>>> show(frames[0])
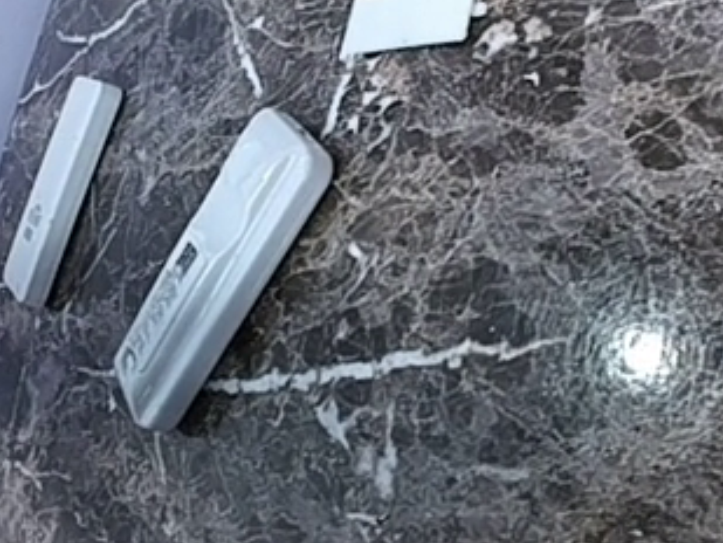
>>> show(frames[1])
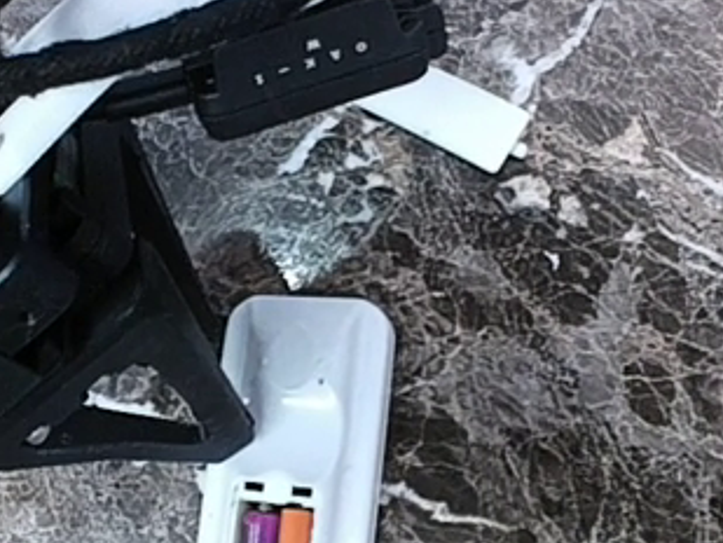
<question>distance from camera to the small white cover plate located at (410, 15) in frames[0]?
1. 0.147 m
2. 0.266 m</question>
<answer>2</answer>
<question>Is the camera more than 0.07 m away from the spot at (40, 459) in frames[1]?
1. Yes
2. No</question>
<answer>1</answer>
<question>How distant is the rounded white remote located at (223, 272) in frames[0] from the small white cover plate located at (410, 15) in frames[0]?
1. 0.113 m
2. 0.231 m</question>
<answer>1</answer>
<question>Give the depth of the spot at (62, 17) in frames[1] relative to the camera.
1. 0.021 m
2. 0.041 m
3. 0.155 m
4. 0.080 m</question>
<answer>3</answer>
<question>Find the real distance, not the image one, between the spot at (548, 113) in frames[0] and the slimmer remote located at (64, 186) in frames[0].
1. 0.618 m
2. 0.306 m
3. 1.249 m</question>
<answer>2</answer>
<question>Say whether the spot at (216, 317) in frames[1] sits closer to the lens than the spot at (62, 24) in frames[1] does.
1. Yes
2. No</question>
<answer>2</answer>
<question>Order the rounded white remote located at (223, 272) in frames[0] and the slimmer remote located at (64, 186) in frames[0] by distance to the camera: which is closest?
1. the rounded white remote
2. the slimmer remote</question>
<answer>1</answer>
